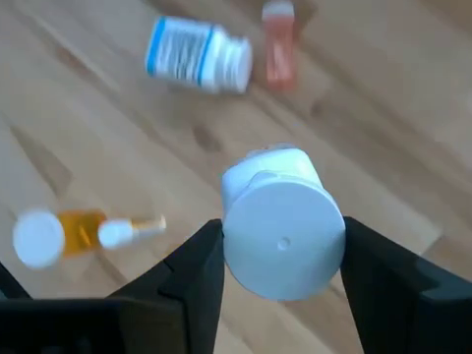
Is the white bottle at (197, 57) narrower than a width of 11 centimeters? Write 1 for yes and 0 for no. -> 1
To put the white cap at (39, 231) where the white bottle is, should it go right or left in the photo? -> right
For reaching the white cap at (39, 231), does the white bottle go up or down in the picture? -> down
